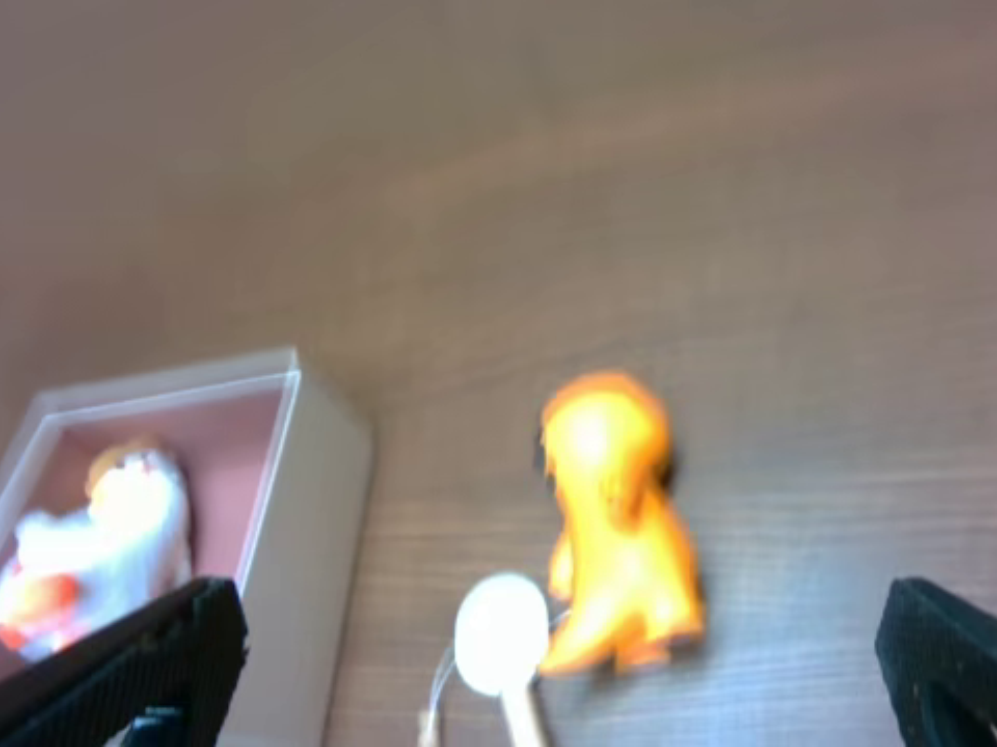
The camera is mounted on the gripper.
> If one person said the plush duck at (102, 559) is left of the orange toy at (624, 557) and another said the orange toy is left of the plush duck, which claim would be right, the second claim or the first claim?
the first claim
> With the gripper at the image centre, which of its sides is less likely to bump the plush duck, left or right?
right
